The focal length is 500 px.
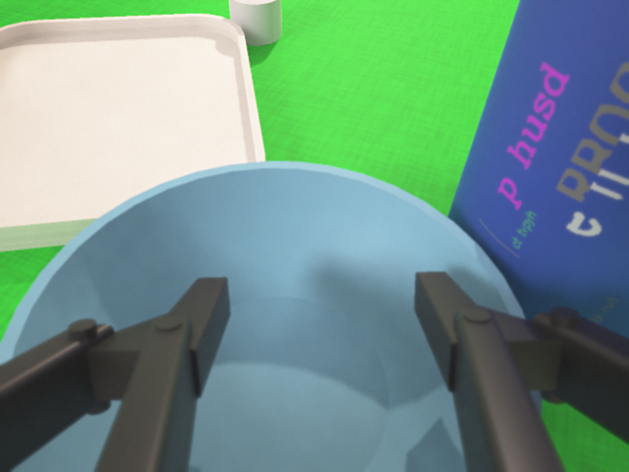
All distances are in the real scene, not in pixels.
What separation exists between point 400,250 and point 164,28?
0.602ft

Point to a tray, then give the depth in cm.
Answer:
[115, 115], 19.9 cm

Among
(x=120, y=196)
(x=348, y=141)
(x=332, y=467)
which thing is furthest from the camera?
(x=348, y=141)

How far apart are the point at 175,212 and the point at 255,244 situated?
0.02 meters

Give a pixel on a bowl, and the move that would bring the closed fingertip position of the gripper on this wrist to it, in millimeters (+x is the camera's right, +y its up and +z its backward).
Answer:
[295,322], offset (-7, -10, -22)

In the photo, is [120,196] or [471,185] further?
[120,196]

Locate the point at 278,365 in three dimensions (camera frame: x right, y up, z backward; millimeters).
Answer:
(-9, -33, -127)

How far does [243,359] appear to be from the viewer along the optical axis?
128 mm

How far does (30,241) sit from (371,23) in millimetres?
202

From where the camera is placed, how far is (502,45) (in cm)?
25.6

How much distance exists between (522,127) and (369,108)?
119 millimetres

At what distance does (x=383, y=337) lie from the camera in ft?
0.43

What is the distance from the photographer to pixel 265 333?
13.3 cm

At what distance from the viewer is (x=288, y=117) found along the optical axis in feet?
0.68

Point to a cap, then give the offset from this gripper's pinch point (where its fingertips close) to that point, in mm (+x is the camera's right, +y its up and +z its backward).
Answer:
(257,20), offset (-29, 117, -123)

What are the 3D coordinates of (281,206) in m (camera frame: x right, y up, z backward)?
(-0.009, 0.008, -0.140)

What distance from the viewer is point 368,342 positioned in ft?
0.43

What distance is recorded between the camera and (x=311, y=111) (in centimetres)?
21.1

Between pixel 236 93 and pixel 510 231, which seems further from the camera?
pixel 236 93

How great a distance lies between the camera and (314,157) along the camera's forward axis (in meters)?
0.19
